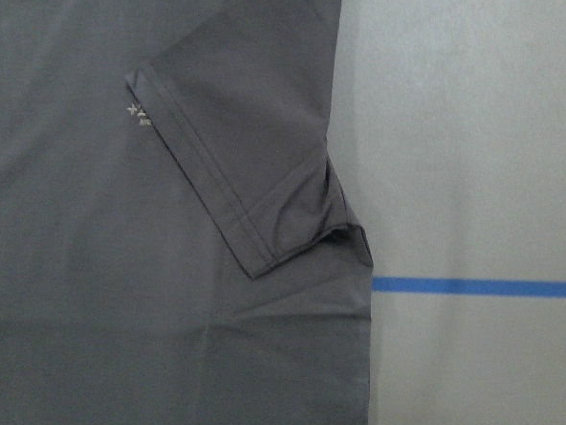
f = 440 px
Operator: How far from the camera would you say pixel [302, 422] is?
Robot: Close to 11.4 in.
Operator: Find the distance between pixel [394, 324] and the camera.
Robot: About 11.3 in from the camera.
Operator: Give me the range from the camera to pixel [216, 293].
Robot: The depth is 11.9 in.
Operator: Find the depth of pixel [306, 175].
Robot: About 11.5 in.
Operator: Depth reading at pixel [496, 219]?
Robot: The depth is 11.1 in.
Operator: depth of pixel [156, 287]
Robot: I'd say 12.2 in.
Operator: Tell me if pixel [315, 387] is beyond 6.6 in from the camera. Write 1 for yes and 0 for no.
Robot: 1
